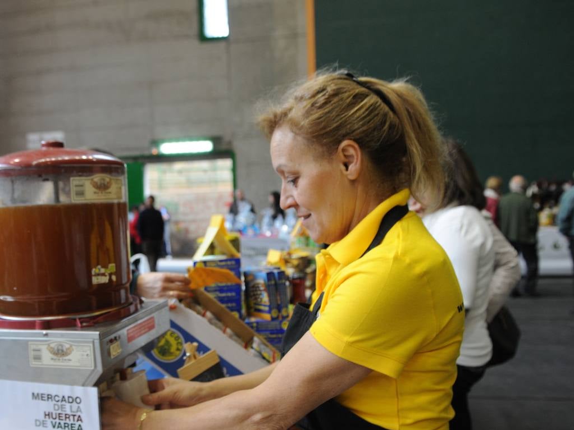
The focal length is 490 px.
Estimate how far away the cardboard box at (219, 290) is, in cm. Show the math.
Edges: (239, 257), (239, 318)
Physical size ~ 27.4 cm
Size in the image = 318 - 257 = 61 px
Depth = focal length * physical size / size in the image = 490 * 27.4 / 61 = 220.1 cm
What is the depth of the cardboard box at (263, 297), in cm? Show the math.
Edges: (259, 269), (263, 319)
Physical size ~ 23.5 cm
Size in the image = sqrt((263 - 259)**2 + (319 - 269)**2) = 50 px
Depth = focal length * physical size / size in the image = 490 * 23.5 / 50 = 230.3 cm
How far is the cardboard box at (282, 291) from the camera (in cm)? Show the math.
Edges: (281, 269), (285, 318)
Physical size ~ 23.2 cm
Size in the image = sqrt((285 - 281)**2 + (318 - 269)**2) = 49 px
Depth = focal length * physical size / size in the image = 490 * 23.2 / 49 = 232.0 cm
